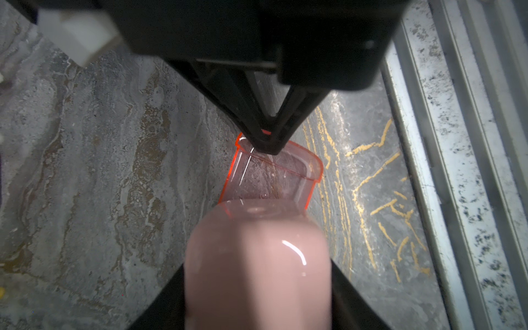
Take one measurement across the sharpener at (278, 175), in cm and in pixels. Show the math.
Physical span ≈ 6.7 cm
Opposite edges: (230, 168), (318, 182)
Apparent span = sqrt((318 - 230)^2 + (182 - 168)^2) = 89 px
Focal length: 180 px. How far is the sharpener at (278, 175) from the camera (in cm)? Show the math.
Distance from the camera = focal length * physical span / apparent span = 180 * 6.7 / 89 = 13.6 cm
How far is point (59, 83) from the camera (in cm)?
16.1
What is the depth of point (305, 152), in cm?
13.8
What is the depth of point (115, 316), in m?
0.145
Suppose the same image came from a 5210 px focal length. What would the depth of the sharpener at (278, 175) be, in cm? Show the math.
Distance from the camera = focal length * physical span / apparent span = 5210 * 6.7 / 89 = 392.2 cm
